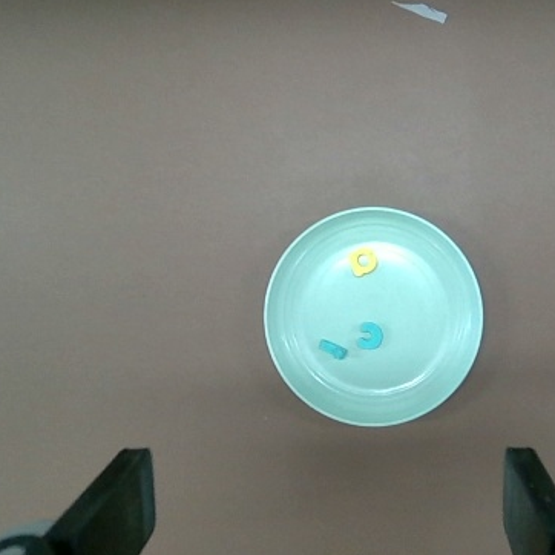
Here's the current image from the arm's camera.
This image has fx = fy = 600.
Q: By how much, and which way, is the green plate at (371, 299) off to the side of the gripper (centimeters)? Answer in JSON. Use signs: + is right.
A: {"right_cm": 1.3}
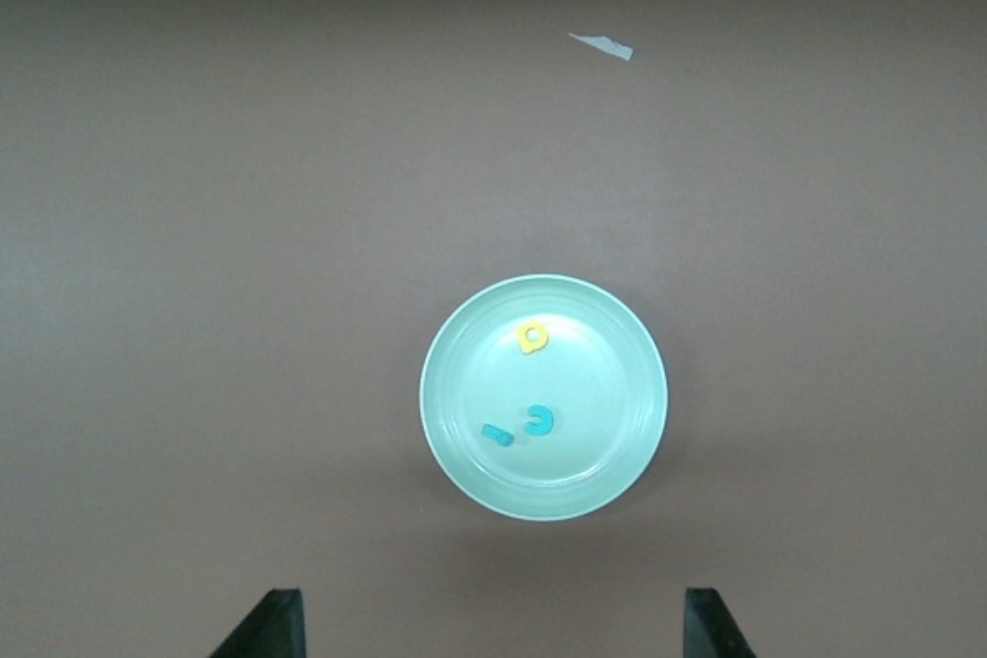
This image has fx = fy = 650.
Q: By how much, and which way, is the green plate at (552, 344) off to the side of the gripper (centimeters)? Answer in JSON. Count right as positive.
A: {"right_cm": 2.2}
